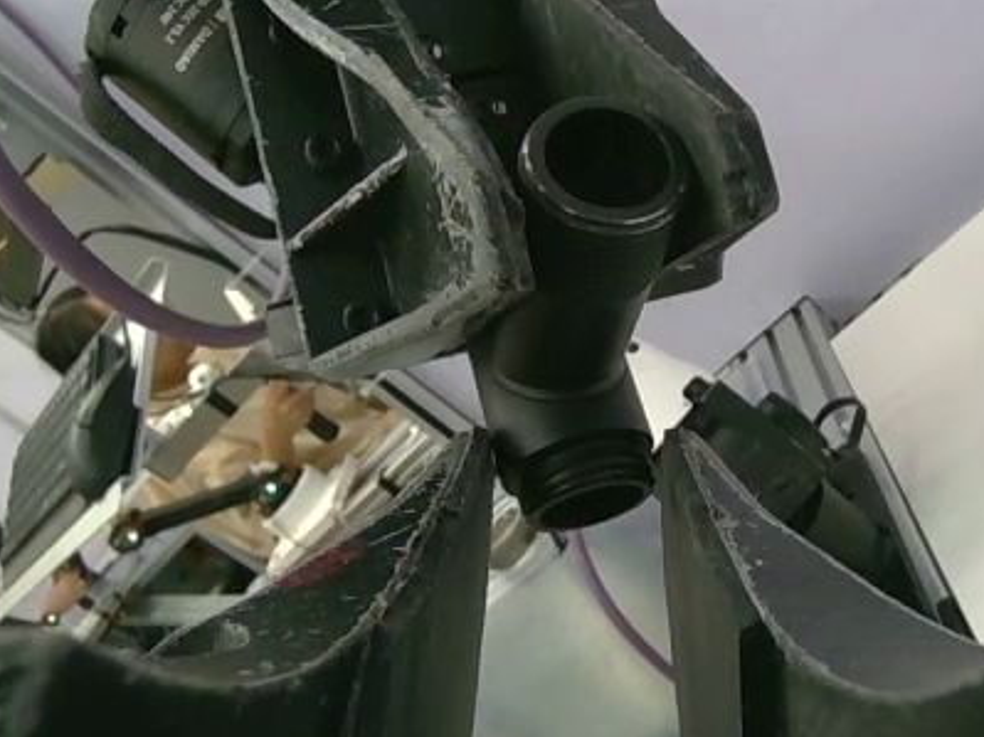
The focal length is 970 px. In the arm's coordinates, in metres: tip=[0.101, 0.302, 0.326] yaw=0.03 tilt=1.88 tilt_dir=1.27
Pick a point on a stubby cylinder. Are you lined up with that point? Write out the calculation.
Stubby cylinder: pixel (600, 173)
Going straight down, the gripper lands at: (579, 449)
Error right in the picture ≈ 0.036 m
Error up in the picture ≈ -0.015 m (as if seen from straight overhead; perspective puts the point's pixel above the landing spot)
Picture right, in the arm's axes = (cos(yaw), sin(yaw)) = (cos(0.03), sin(0.03)) = (1.000, 0.030)
Picture up, in the arm's axes = (-sin(yaw), cos(yaw)) = (-0.030, 1.000)
Move = error right × picture right + error up × picture up = 0.036 × (1.000, 0.030) + (-0.015) × (-0.030, 1.000) = (0.036, -0.014) m
Target = tip + move = (0.101, 0.302) + (0.036, -0.014) = (0.137, 0.288) m
Length of the move = √(0.036² + (-0.014)²) = 0.039 m
Lined up (within 0.02 m)? 0.039 ≥ 0.02, so no
